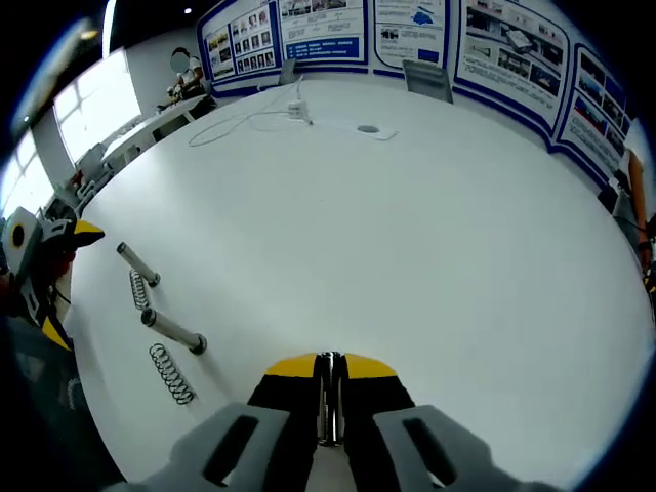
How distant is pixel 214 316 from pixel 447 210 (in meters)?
0.25

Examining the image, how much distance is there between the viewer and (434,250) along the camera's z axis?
17.7 centimetres

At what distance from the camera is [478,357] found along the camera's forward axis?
0.387 ft

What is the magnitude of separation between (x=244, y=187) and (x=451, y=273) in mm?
248

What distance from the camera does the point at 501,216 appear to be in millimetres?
204

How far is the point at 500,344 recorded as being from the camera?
12.0 cm

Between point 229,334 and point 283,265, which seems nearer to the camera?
point 229,334

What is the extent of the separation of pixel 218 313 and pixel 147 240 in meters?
0.17

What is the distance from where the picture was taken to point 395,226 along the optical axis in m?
0.20

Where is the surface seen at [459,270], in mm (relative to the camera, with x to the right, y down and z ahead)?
(111, 14, 164)

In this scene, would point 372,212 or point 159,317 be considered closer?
point 159,317

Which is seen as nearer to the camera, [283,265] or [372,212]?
[283,265]

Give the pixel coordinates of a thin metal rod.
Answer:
(328,405)

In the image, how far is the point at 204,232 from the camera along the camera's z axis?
204 millimetres

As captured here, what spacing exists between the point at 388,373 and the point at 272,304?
0.330 ft

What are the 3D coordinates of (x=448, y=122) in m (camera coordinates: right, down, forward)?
(0.295, -0.332, 0.414)

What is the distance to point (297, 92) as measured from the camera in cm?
60.9

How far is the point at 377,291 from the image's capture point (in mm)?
157
